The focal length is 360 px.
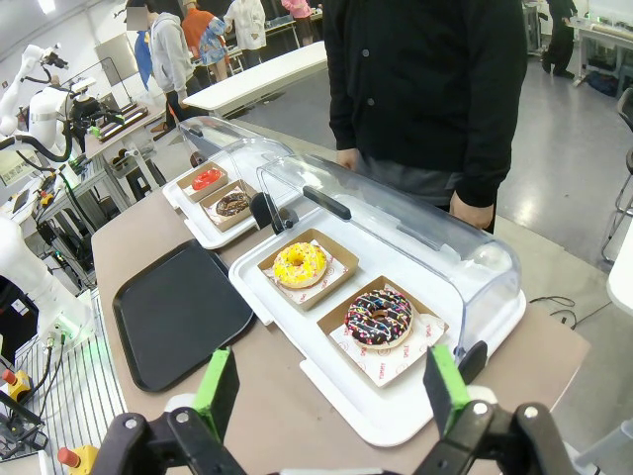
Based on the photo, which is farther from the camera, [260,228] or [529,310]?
[260,228]

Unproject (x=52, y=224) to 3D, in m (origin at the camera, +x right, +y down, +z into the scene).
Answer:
(-1.915, -0.153, 2.080)

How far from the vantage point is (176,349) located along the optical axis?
0.581m

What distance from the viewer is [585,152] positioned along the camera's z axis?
1.934 m

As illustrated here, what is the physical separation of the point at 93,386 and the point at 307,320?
626 millimetres

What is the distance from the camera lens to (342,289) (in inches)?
22.83

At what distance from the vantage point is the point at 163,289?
2.339 ft

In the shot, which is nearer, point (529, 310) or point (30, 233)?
point (529, 310)

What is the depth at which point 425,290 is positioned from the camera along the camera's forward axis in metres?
0.534

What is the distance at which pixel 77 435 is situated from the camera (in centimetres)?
63.0

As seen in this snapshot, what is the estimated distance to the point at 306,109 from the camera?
3.713 meters

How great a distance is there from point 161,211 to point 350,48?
2.243 feet

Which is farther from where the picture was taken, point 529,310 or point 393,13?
point 393,13

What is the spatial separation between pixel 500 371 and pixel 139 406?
0.558 metres

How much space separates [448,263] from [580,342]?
0.871 feet

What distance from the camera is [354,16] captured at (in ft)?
1.956

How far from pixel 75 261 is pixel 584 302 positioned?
297.5 centimetres

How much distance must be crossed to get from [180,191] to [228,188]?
0.202m

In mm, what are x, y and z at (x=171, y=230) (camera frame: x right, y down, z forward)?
(-381, -40, 880)

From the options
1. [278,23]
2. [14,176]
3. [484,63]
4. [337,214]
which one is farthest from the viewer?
[278,23]

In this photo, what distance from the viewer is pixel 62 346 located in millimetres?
827

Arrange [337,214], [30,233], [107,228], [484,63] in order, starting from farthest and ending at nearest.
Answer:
[30,233]
[107,228]
[484,63]
[337,214]

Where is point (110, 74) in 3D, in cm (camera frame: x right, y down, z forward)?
(-306.4, -252.6, 422.6)
